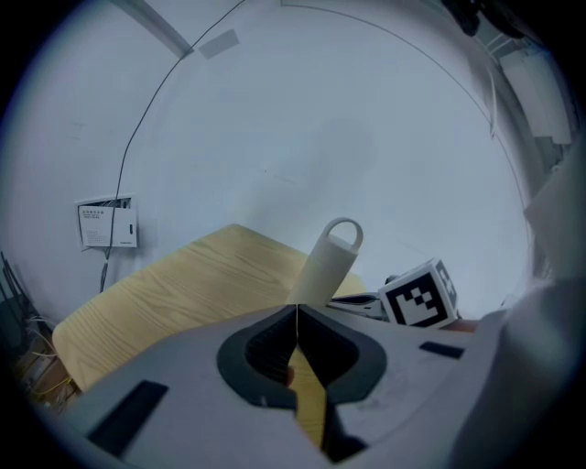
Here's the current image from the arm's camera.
Tell me the distance between the camera and the container at column 327, row 267. Round it. 0.17 m.
How far does the camera sit from the point at column 255, row 301? Round it. 0.25 m.
Which is closer to where the photo was taken from, the point at column 241, row 193 or the point at column 270, row 265? The point at column 270, row 265.
distance camera the point at column 350, row 195
Round it. 0.51 m.
Calculate the distance from the container at column 327, row 267 to the point at column 350, row 195. Round it. 0.43 m.
How far from the camera would you say the point at column 344, row 163 is? Round it. 0.48 m.
Which is the more distant of the point at column 393, row 158 and the point at column 334, row 332? The point at column 393, row 158.
Distance of the point at column 241, row 193 relative to the point at column 334, row 332? Round it. 0.57 m.
